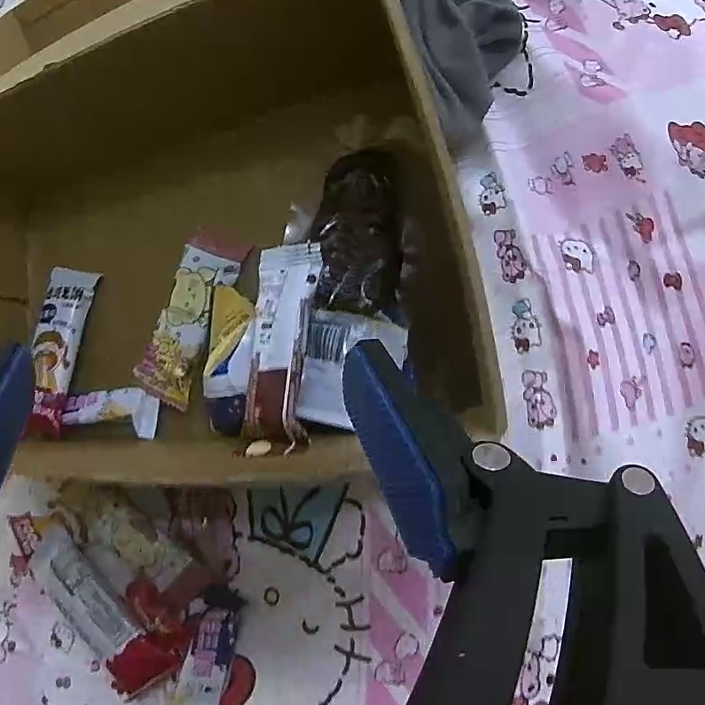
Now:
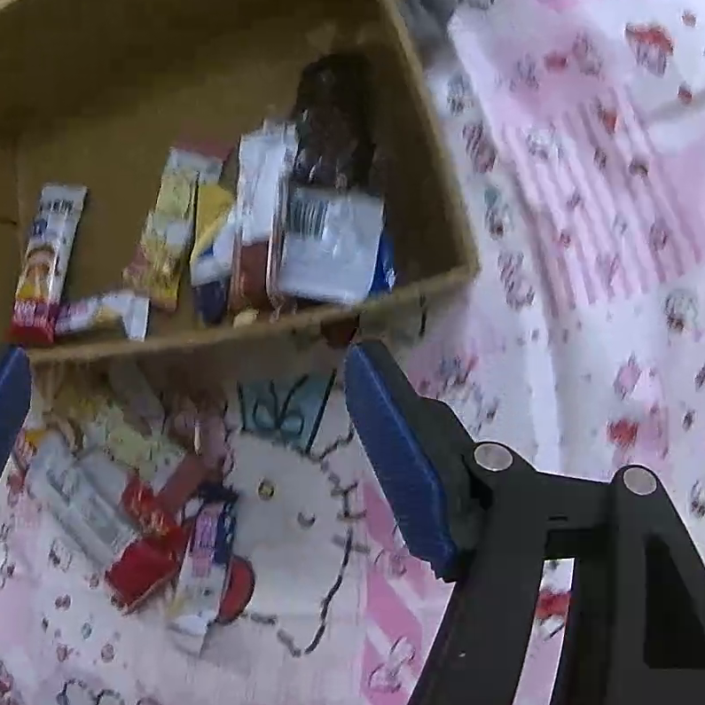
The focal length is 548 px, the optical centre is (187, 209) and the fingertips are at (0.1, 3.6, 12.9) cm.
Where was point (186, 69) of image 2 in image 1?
[206, 155]
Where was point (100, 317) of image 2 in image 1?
[109, 413]
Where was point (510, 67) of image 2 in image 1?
[546, 166]
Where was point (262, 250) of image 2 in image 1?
[280, 378]
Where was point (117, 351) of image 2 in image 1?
[126, 457]
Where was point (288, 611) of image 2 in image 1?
out of view
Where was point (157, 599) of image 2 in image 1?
[157, 691]
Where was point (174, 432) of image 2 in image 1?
[180, 535]
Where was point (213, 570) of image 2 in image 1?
[214, 670]
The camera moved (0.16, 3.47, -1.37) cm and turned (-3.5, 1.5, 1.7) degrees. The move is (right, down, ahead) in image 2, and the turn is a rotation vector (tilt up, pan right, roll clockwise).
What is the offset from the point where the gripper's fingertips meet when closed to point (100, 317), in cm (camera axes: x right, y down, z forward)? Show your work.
In image 1: (109, 413)
Lens distortion: too large to triangulate
Depth ≈ 30.4 cm
Right of the camera ≈ -4.9 cm
Down from the camera ≈ 6.2 cm
From the fingertips = (right, down, depth) − fingertips = (-4.9, 6.2, 30.4) − (0.1, 3.6, 12.9) = (-5.0, 2.6, 17.5) cm
If I closed now, would that point be between the fingertips? no
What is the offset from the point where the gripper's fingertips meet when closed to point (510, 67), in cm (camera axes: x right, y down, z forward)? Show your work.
In image 1: (546, 166)
Lens distortion: too large to triangulate
Depth ≈ 25.0 cm
Right of the camera ≈ 17.3 cm
Down from the camera ≈ -7.6 cm
From the fingertips = (right, down, depth) − fingertips = (17.3, -7.6, 25.0) − (0.1, 3.6, 12.9) = (17.2, -11.2, 12.1) cm
If I closed now, would that point be between the fingertips? no
